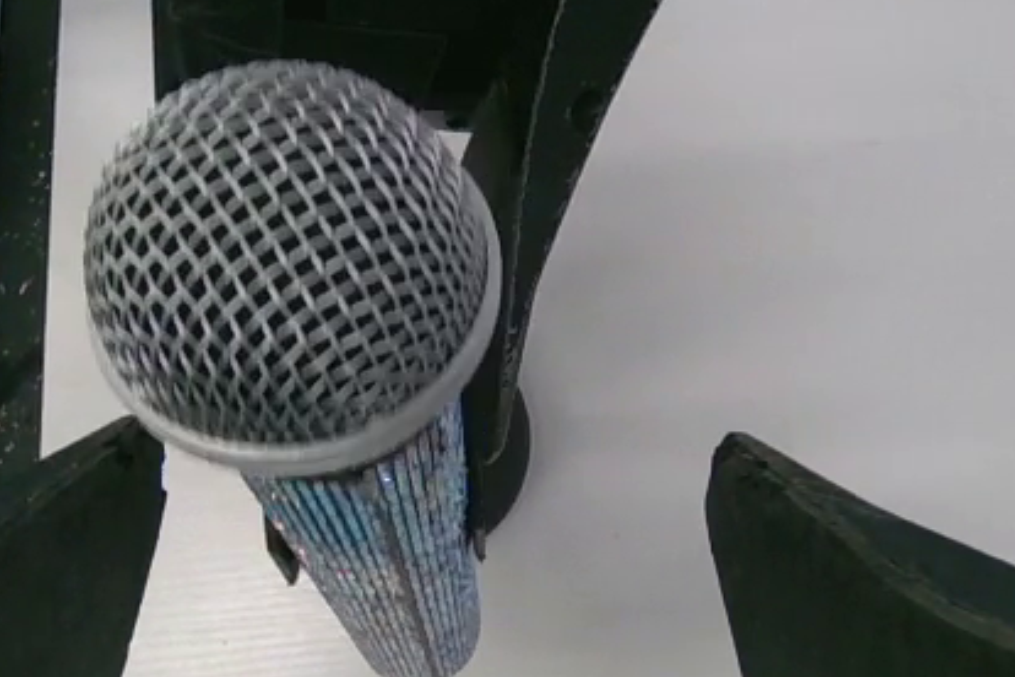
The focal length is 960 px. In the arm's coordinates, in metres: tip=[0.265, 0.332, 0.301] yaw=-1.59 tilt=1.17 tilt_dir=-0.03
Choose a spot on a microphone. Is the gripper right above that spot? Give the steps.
Microphone: pixel (292, 273)
Going straight down, the gripper lands at: (428, 564)
Error right in the picture ≈ -0.015 m
Error up in the picture ≈ 0.012 m
Picture right, in the arm's axes = (cos(yaw), sin(yaw)) = (cos(-1.59), sin(-1.59)) = (-0.019, -1.000)
Picture up, in the arm's axes = (-sin(yaw), cos(yaw)) = (1.000, -0.019)
Move = error right * picture right + error up * picture up = -0.015 * (-0.019, -1.000) + 0.012 * (1.000, -0.019) = (0.012, 0.015) m
New position = tip + move = (0.265, 0.332) + (0.012, 0.015) = (0.277, 0.347) m
Distance to move = sqrt(0.012^2 + 0.015^2) = 0.019 m
Lined up (within 0.02 m)? 0.019 < 0.02, so yes
